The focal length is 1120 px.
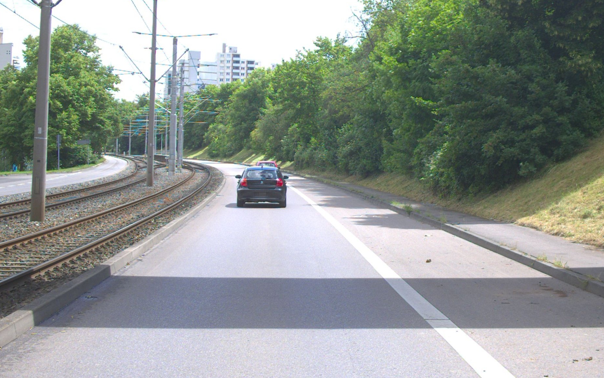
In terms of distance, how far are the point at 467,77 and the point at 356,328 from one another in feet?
70.5

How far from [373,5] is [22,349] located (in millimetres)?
62310

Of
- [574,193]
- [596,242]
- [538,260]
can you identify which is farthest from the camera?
[574,193]

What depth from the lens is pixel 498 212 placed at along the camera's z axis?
30.3 meters

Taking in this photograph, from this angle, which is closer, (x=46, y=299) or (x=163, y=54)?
(x=46, y=299)

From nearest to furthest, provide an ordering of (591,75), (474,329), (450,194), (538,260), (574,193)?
(474,329) → (538,260) → (574,193) → (591,75) → (450,194)

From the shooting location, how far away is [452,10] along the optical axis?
139 ft

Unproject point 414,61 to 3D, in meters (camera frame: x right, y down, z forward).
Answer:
(4.35, -4.86, 42.91)

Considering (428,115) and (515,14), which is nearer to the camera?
(515,14)

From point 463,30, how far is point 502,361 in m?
26.3

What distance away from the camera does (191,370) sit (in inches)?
338

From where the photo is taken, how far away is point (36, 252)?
20.4m

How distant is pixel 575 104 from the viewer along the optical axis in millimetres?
30723

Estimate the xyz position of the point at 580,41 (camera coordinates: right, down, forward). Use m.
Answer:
(7.88, -4.12, 31.52)

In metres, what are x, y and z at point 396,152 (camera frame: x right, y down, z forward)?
(4.92, -1.88, 58.25)

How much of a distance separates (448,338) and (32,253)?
11.4 metres

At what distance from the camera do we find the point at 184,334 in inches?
416

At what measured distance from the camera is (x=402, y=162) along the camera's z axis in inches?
2056

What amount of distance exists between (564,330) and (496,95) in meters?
23.0

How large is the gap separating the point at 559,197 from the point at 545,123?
12.7 ft

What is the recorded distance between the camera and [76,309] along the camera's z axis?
39.8ft

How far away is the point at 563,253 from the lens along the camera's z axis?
19.0m
